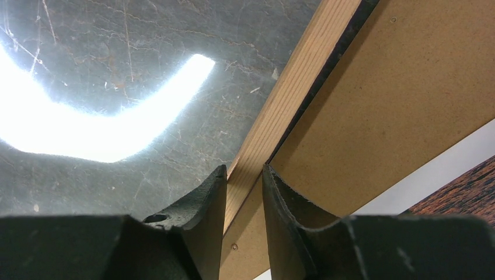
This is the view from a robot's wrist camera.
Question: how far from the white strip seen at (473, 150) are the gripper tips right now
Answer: Distance is 12.8 centimeters.

